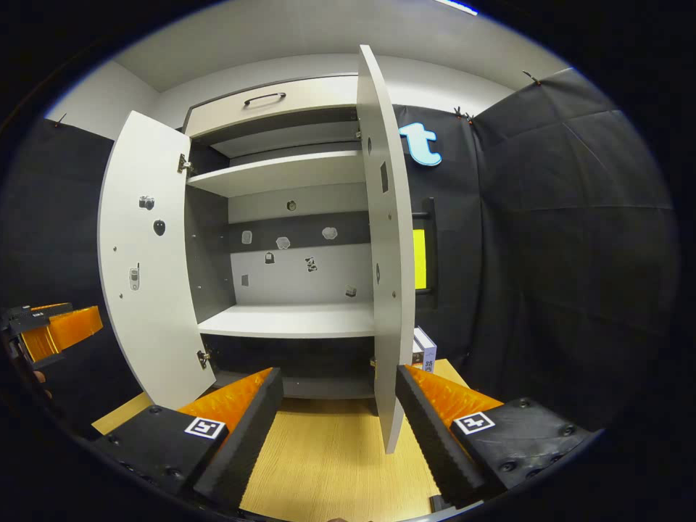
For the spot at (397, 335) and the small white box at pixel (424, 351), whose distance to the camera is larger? The small white box at pixel (424, 351) sits farther back.
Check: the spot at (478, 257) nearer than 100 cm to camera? yes
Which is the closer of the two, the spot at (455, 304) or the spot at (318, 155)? The spot at (318, 155) is the nearer one.
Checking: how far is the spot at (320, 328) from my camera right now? About 52.5 cm.
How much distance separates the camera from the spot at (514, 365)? Looks like 66.3 cm.
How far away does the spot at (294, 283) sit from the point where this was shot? It's roughly 76.9 cm from the lens.
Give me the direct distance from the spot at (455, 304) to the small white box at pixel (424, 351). They're about 41.0 cm apart.
